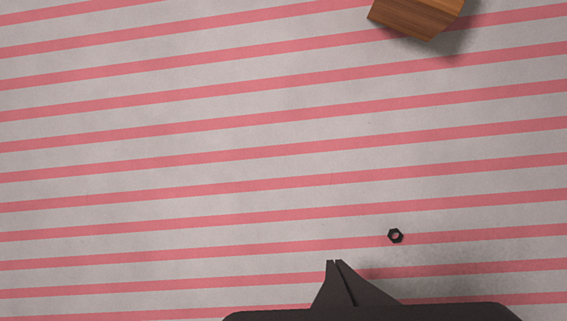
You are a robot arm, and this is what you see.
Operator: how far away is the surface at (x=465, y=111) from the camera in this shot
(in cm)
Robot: ~21.9 cm.
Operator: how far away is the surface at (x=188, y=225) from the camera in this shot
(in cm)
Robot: ~24.6 cm.
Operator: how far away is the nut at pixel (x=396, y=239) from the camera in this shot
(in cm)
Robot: ~22.8 cm.
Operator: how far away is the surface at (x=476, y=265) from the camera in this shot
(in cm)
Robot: ~22.7 cm.
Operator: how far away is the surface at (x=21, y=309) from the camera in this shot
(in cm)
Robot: ~26.8 cm.
